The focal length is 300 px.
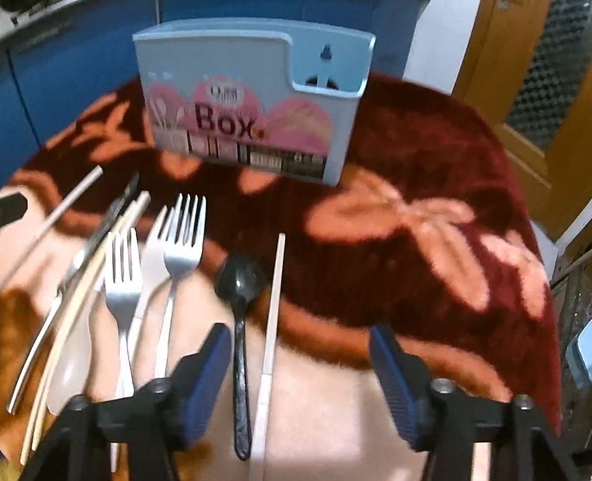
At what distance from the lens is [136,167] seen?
0.226 metres

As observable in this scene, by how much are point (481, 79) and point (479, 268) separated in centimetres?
136.2

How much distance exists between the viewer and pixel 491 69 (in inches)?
37.55

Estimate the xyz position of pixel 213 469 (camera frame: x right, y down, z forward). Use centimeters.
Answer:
(-3.9, 10.5, 10.2)

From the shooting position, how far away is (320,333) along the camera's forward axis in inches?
5.87

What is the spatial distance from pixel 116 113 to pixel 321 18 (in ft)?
2.790

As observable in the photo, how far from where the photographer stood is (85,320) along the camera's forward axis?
0.140m

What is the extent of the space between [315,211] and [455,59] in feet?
4.724

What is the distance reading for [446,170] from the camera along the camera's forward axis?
0.840ft

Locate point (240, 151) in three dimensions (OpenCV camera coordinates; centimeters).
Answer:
(-4.4, -7.2, 22.8)

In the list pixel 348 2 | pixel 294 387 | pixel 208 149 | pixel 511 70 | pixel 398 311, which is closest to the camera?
pixel 294 387

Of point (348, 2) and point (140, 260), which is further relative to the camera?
point (348, 2)

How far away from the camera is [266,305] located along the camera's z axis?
0.157 metres

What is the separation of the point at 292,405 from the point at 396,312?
0.078 metres

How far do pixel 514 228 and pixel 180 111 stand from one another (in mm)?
317

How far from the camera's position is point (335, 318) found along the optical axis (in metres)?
0.155

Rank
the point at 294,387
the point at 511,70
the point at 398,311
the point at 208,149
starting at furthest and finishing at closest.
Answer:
1. the point at 511,70
2. the point at 208,149
3. the point at 398,311
4. the point at 294,387

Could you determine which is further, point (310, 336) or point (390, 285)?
point (390, 285)

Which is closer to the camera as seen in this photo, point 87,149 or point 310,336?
point 310,336

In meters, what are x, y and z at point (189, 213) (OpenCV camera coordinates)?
(-0.074, -0.019, 0.194)

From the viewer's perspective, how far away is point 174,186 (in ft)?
0.697

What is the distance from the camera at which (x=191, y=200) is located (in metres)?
0.203

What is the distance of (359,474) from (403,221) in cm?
16.6
